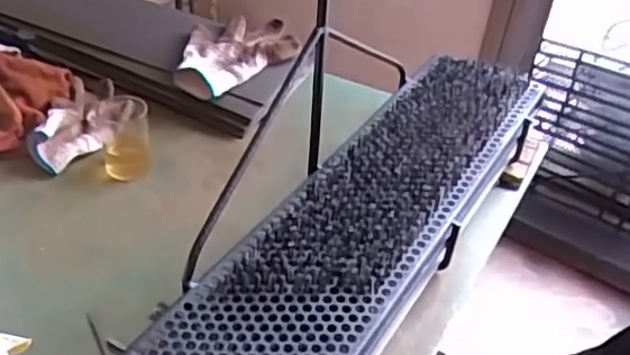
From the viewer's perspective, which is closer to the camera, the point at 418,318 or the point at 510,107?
the point at 418,318

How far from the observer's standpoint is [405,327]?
1.983ft

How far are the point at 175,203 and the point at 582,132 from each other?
47.59 inches

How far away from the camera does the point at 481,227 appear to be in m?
0.731

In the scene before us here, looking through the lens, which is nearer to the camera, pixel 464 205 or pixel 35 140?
pixel 464 205

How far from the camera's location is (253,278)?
537 millimetres

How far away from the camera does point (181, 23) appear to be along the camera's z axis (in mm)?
969

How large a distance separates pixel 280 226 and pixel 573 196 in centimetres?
121.2

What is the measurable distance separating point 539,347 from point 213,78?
36.92 inches

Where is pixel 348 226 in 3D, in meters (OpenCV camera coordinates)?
(0.028, 0.043, 0.584)

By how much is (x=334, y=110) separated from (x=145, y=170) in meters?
0.283

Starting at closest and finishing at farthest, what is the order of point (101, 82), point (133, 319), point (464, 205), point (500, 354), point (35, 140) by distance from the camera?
point (133, 319) → point (464, 205) → point (35, 140) → point (101, 82) → point (500, 354)

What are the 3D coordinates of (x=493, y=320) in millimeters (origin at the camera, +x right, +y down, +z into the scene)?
(380, 309, 1450)

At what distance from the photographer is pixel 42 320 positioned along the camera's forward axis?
0.571m

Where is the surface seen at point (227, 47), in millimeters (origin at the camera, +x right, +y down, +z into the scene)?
(-122, -179, 903)

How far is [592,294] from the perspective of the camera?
150.0 centimetres

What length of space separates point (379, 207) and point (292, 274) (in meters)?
0.114

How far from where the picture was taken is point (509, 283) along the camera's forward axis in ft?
4.942

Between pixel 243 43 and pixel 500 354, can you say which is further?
pixel 500 354

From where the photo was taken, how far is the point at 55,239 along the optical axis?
0.661 metres

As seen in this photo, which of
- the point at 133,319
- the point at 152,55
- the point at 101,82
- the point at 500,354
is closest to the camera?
the point at 133,319

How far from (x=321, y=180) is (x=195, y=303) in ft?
0.626

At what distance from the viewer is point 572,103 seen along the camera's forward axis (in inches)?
63.59
